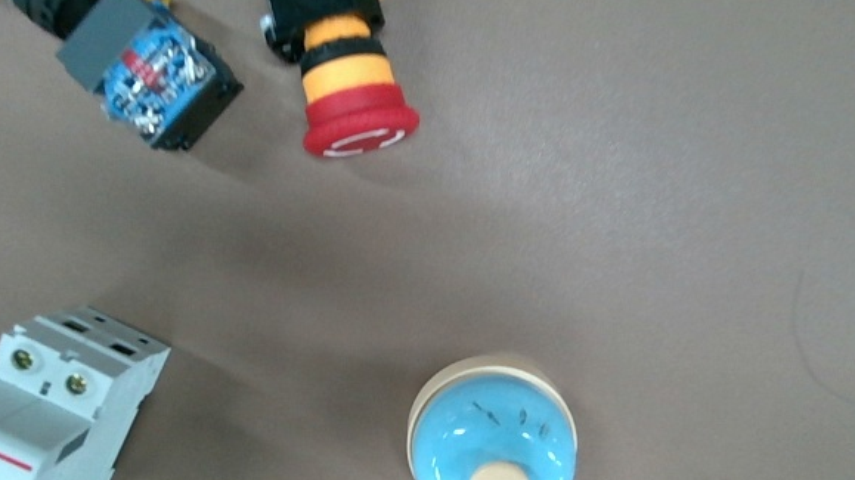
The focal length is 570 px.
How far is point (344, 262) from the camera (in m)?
0.211
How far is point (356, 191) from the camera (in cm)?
20.6
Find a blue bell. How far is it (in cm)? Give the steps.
Location: (493, 446)
Edges: (406, 447), (576, 447)
Span in the image = 576 - 406 = 170 px
Physical span: about 5.9 cm
Depth = focal length * physical span / span in the image = 570 * 5.9 / 170 = 19.8 cm
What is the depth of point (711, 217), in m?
0.210
